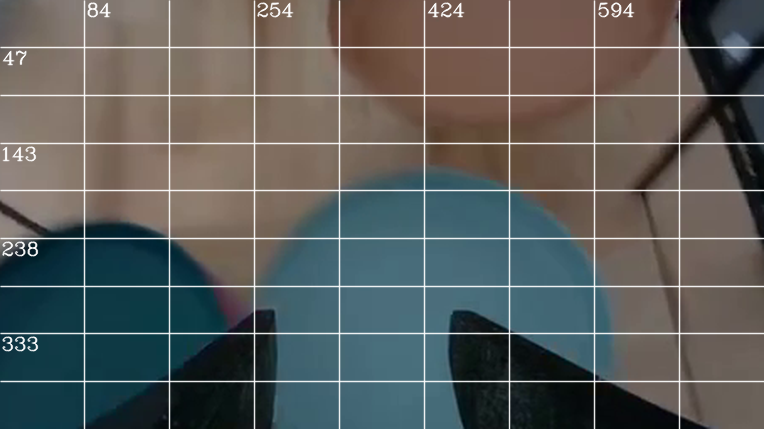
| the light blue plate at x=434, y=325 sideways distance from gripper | Right 55 mm. |
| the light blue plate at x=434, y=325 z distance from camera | 315 mm. |
